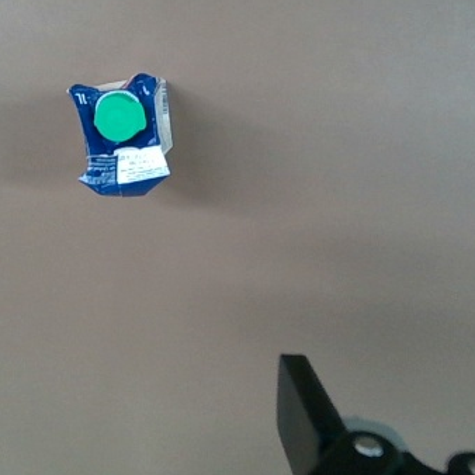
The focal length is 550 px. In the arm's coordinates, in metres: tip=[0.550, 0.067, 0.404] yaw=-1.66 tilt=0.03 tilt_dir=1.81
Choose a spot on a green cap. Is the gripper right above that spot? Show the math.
Green cap: pixel (120, 117)
Going straight down, the gripper lands at: (157, 178)
Offset right in the image ≈ -0.018 m
Offset up in the image ≈ 0.070 m
Image right, in the arm's axes = (cos(yaw), sin(yaw)) = (cos(-1.66), sin(-1.66)) = (-0.089, -0.996)
Image up, in the arm's axes = (-sin(yaw), cos(yaw)) = (0.996, -0.089)
Move = offset right × image right + offset up × image up = -0.018 × (-0.089, -0.996) + 0.070 × (0.996, -0.089) = (0.071, 0.012) m
New position = tip + move = (0.550, 0.067) + (0.071, 0.012) = (0.621, 0.079) m
Length of the move = √(0.071² + 0.012²) = 0.072 m
Lined up (within 0.02 m)? 0.072 ≥ 0.02, so no
